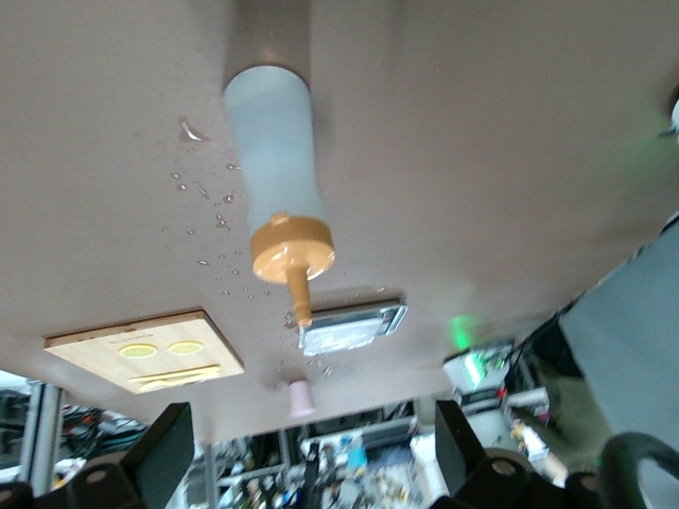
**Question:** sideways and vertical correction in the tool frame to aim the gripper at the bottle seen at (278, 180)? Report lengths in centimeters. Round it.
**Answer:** left 3cm, up 10cm

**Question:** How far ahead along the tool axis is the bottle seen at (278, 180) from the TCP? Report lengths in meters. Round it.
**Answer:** 0.12m

